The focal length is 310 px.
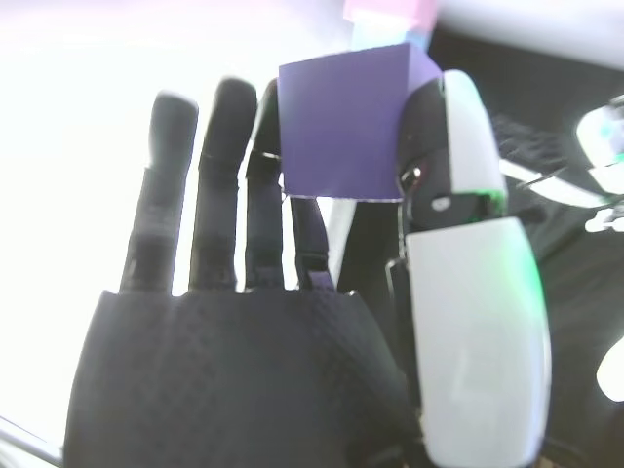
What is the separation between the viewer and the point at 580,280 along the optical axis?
0.68 m

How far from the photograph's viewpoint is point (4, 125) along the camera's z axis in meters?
0.22

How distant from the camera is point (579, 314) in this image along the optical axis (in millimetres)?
718
